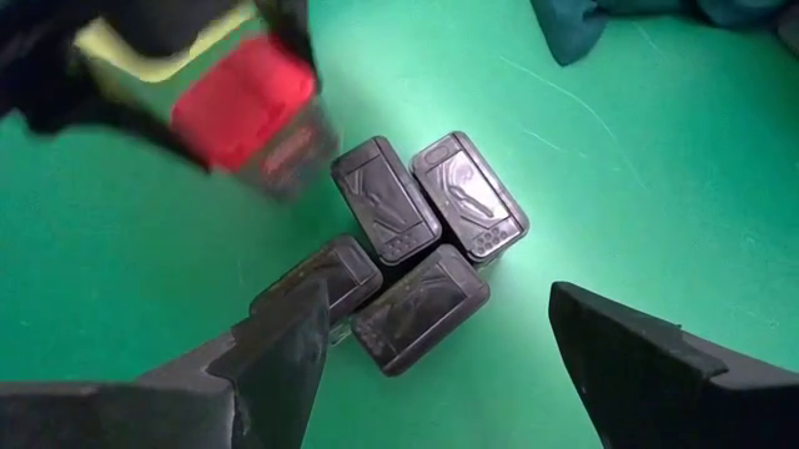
[INFO] hand lateral shift for the dark green cloth at pixel (572,19): 103 millimetres right
[INFO] wrist cam up-down from the gripper's centerline to the dark green cloth at pixel (572,19): 92 millimetres up
